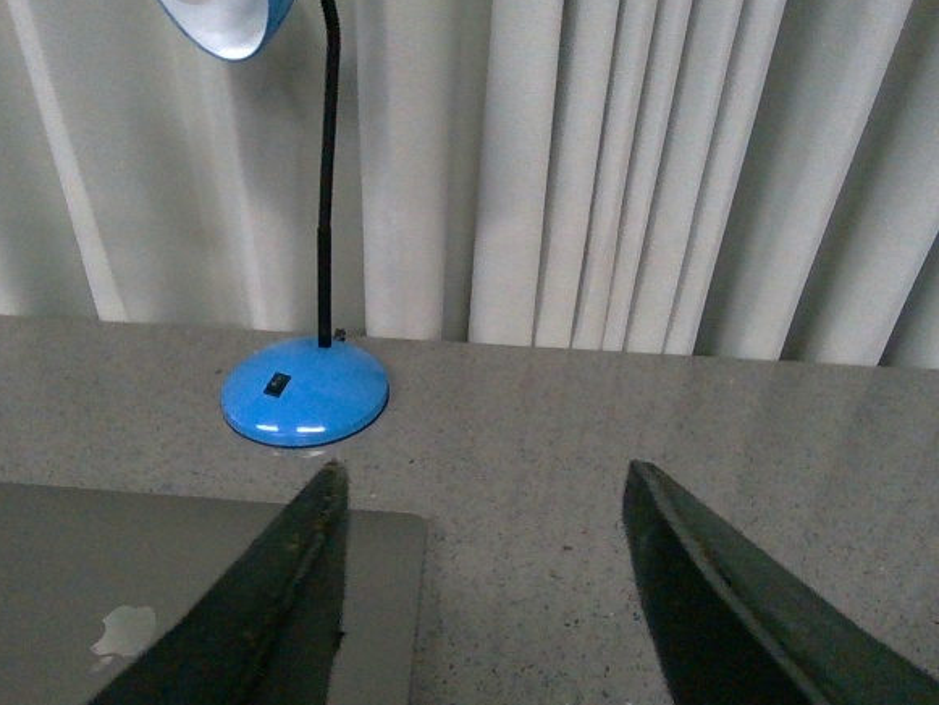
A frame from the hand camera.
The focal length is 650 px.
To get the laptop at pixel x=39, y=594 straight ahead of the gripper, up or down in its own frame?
down
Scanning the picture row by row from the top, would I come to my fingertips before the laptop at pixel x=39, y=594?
yes
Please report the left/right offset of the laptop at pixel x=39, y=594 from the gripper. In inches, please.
9.1 in left
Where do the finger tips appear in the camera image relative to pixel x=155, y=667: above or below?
above
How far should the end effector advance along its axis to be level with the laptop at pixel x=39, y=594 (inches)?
6.6 in
